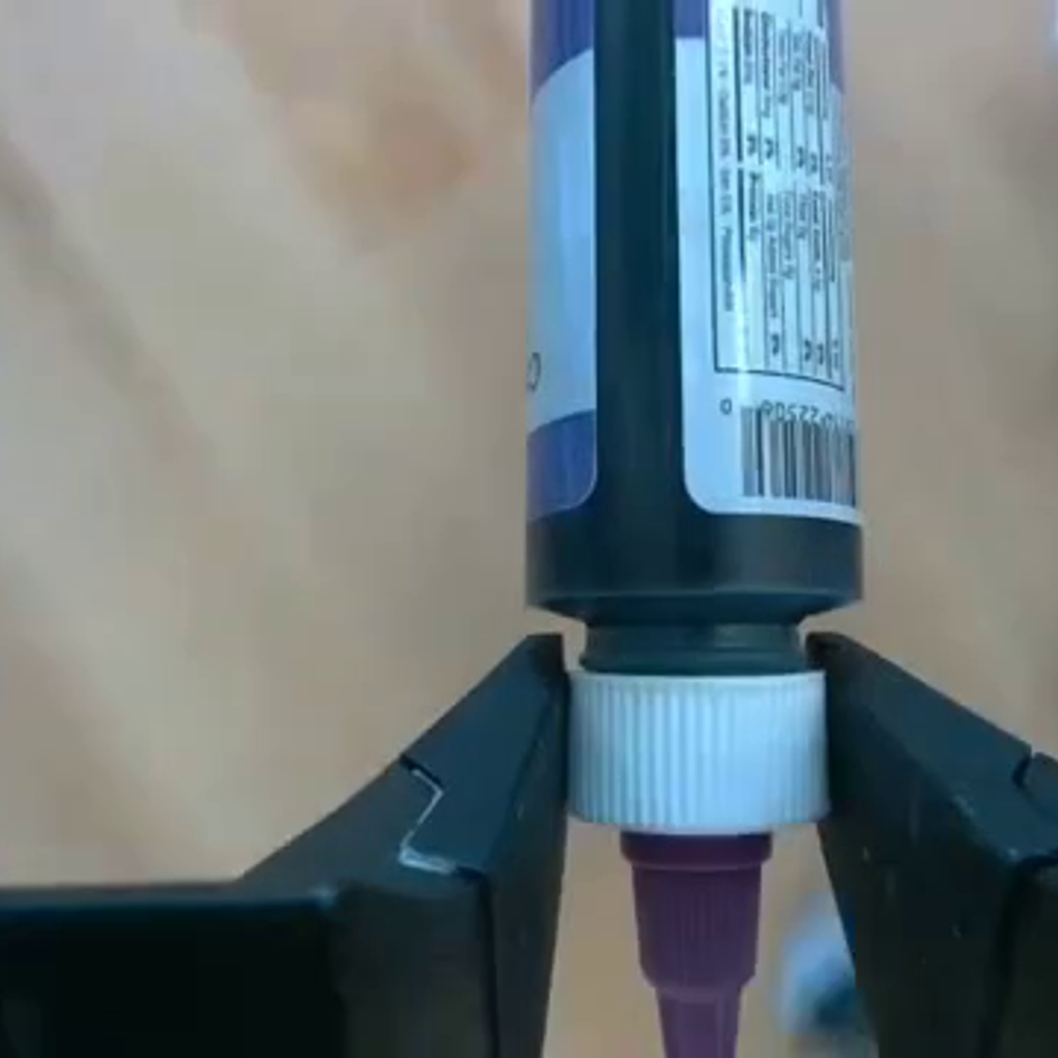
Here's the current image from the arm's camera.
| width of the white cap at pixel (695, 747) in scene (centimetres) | 1.3 |
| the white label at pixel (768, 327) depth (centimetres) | 8.7 |
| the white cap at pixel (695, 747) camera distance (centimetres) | 8.4 |
